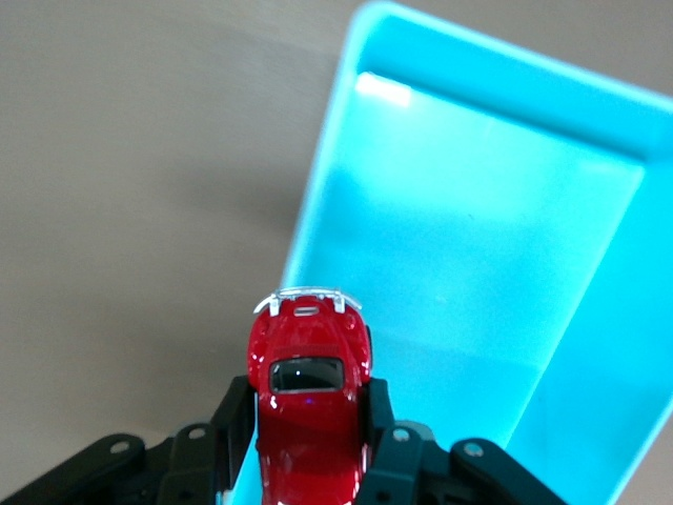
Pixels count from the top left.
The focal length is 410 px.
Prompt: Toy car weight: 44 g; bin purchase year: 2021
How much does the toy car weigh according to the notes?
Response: The toy car weighs 44 g.

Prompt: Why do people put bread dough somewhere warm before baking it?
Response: Warmth helps the yeast work so that the dough rises.

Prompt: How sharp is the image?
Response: Slightly blurry and soft.

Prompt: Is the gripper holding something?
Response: Yes, there is an object held between its jaws.

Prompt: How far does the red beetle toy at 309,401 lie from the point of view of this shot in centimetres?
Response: 12.2 cm

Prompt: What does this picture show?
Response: A black gripper holds a small red toy car beside and partly over a bright blue bin on a plain greyish-brown surface.

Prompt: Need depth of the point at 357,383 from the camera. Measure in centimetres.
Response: 12.9 cm

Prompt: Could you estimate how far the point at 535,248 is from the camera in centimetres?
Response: 29.5 cm

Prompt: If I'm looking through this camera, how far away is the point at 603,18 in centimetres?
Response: 26.1 cm

